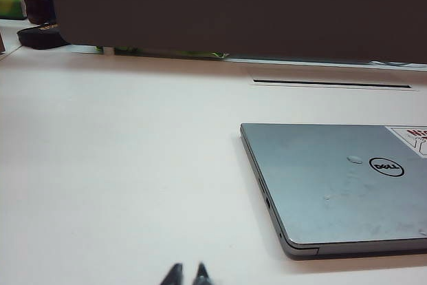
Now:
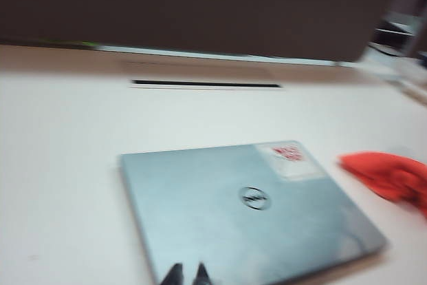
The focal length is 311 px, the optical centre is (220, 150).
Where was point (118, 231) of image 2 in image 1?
[240, 180]
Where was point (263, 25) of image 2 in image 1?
[391, 27]
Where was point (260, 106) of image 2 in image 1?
[390, 101]
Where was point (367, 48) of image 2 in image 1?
out of view
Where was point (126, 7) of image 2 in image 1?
[252, 18]
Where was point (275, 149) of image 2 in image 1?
[410, 131]
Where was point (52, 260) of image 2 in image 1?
[182, 192]
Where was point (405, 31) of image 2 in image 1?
out of view
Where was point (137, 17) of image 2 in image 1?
[261, 27]
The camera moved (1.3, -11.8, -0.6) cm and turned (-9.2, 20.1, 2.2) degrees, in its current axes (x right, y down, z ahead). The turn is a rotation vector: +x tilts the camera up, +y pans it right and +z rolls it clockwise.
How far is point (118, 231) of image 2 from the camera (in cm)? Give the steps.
In image 1: (240, 180)
Lens distortion: small
With the camera's turn undone = (240, 180) rotated by (9.2, -20.1, -2.2) degrees = (128, 131)
Shift in y = 131 − 231 = -100 px
Pixels from centre = 131 − 150 = -19 px
Depth = (focal length × move down − pixels from centre × move ahead) / shift = (311 × (-11.8) − (-19) × (-0.6)) / (-100) = (-3669.8 − 11.4) / (-100) = -3681.2 / (-100) = 36.8 cm
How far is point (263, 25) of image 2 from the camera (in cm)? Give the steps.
In image 1: (391, 27)
Lens distortion: small
With the camera's turn undone = (391, 27) rotated by (9.2, -20.1, -2.2) degrees = (270, -21)
Shift in y = -21 − 25 = -46 px
Pixels from centre = -21 − 150 = -171 px
Depth = (focal length × move down − pixels from centre × move ahead) / shift = (311 × (-11.8) − (-171) × (-0.6)) / (-46) = (-3669.8 − 102.6) / (-46) = -3772.4 / (-46) = 82.0 cm
